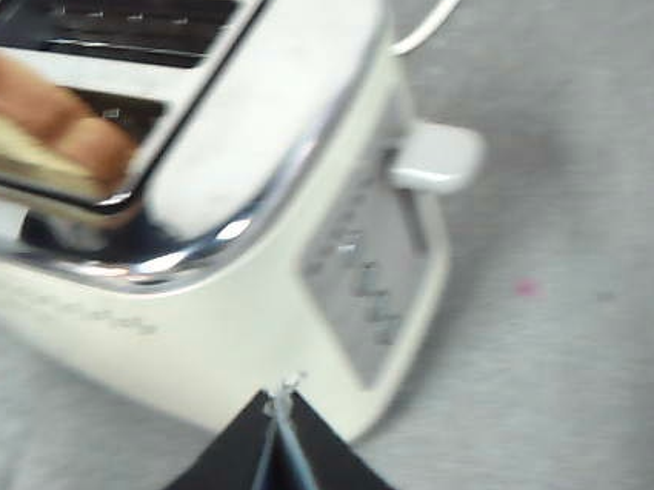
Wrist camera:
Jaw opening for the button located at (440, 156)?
3.0 centimeters.

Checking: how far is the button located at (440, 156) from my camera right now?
25.5 centimeters.

